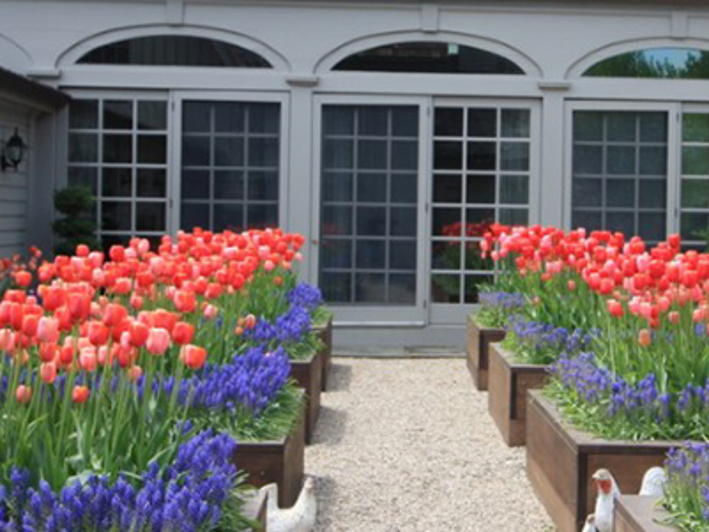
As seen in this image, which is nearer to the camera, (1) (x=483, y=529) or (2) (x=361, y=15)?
(1) (x=483, y=529)

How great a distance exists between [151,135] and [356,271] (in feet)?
8.54

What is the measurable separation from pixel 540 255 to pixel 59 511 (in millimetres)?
6098

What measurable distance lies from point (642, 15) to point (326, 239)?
419 cm

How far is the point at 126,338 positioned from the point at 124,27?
10740mm

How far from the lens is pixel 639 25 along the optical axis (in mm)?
14688

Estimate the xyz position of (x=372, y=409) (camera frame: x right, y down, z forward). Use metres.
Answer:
(0.14, 1.08, 10.52)

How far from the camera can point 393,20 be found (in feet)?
48.3

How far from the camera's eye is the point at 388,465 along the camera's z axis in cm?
826

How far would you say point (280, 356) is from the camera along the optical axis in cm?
734

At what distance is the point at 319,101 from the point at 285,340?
240 inches

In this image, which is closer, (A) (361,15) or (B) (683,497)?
(B) (683,497)

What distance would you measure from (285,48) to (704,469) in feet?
35.7

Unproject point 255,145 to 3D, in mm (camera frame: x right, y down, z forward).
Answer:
(-1049, -1282, 14792)

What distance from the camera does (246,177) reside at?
48.6 feet

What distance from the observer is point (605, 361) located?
692 cm

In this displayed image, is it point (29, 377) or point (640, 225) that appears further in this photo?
point (640, 225)

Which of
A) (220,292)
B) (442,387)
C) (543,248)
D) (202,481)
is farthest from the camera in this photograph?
(442,387)

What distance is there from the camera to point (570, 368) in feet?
23.0

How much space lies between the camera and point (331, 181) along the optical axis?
1485 centimetres

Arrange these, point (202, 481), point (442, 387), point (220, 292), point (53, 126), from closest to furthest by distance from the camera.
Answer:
point (202, 481) < point (220, 292) < point (442, 387) < point (53, 126)

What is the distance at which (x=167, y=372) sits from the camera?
6.43m

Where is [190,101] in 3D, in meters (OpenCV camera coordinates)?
(-1.73, -1.74, 14.74)
